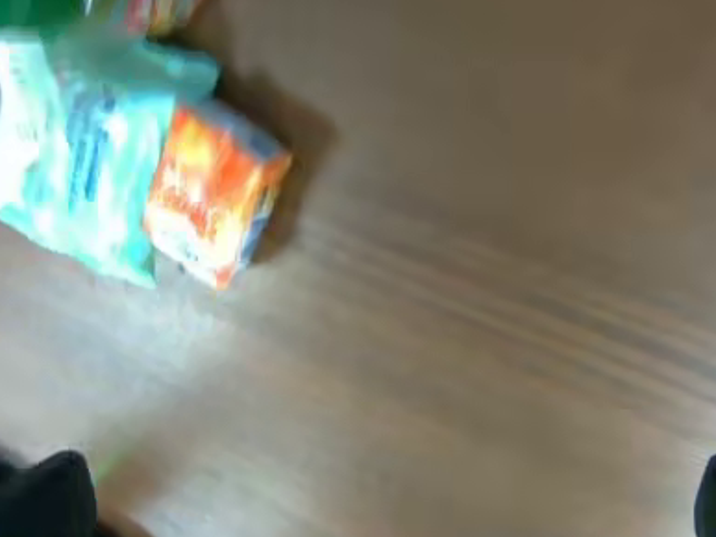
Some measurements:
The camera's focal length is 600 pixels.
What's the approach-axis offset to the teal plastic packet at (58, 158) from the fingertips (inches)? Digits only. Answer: 7.6
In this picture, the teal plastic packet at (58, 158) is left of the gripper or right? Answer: left
